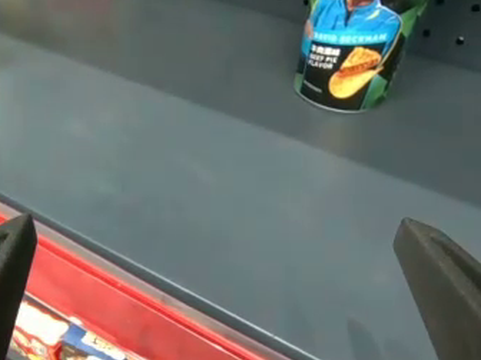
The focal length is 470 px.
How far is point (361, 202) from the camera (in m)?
0.284
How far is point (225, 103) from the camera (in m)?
0.338
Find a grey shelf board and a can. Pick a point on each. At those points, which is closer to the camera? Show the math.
Grey shelf board: pixel (122, 117), depth ≈ 32.6 cm
Can: pixel (361, 23), depth ≈ 28.8 cm
Depths: 28.8 < 32.6
Closer to the camera: can
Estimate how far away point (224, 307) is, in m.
0.237
